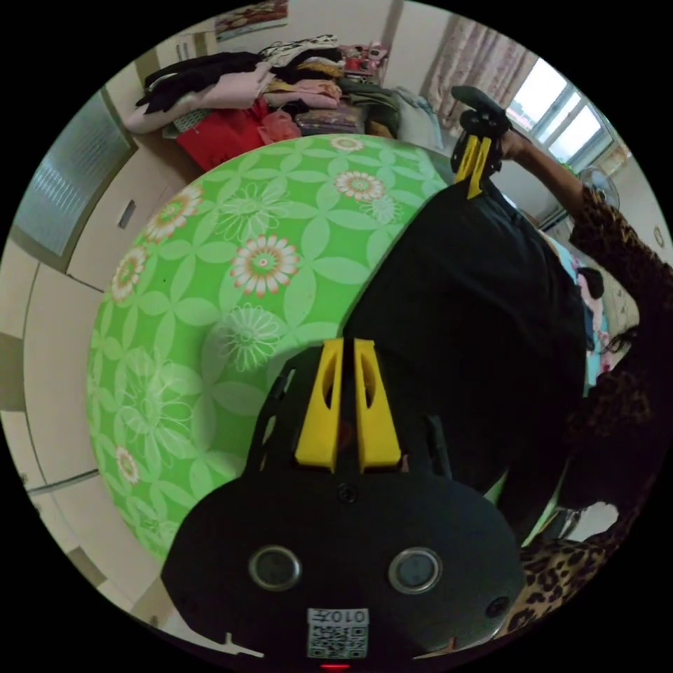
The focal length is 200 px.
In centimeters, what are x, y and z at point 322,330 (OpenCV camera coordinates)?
(-1.3, -1.1, 16.4)

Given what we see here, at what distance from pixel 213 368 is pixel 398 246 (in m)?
0.213

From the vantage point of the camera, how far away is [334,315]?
0.167 metres

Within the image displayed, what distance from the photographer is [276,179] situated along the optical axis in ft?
0.621

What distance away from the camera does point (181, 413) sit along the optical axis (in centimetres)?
13.8

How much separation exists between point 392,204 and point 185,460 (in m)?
0.352

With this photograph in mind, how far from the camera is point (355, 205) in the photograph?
0.627 feet

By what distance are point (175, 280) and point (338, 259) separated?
16.9 cm

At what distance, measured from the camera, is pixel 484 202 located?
0.673ft

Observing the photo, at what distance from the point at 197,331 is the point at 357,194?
0.750 ft

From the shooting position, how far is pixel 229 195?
17.9cm

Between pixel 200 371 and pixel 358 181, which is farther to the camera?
pixel 358 181

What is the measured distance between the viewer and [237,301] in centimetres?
16.0

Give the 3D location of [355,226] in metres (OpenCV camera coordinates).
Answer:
(0.018, -0.123, 0.185)

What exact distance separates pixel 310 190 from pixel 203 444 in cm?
28.8

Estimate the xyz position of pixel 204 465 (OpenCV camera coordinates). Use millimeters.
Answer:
(-120, 110, 133)

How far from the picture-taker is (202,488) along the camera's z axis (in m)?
0.128

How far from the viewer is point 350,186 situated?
0.197m

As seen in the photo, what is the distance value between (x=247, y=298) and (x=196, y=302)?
2.11 inches

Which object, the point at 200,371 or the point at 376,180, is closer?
the point at 200,371
